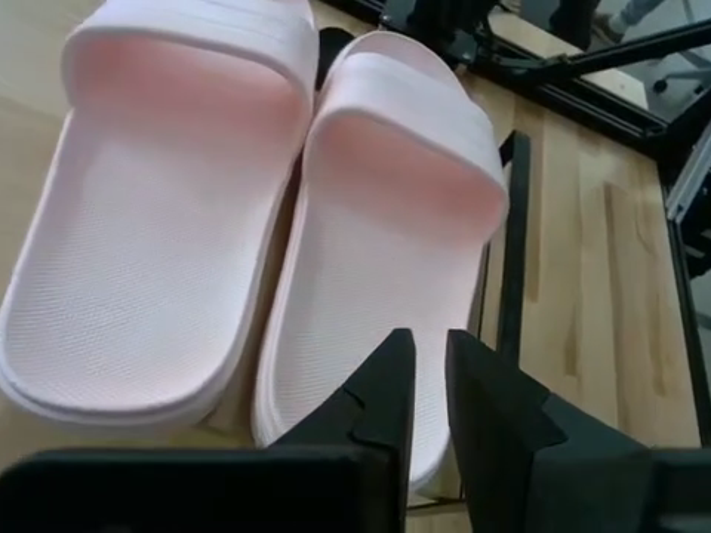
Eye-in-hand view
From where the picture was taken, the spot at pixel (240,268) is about 0.186 m away.
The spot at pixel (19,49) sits 0.248 m from the camera.
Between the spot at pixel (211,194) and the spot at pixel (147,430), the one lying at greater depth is the spot at pixel (211,194).
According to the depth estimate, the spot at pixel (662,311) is 0.510 m from the camera.
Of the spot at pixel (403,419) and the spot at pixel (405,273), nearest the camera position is the spot at pixel (403,419).
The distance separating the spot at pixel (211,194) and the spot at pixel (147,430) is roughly 0.092 m.
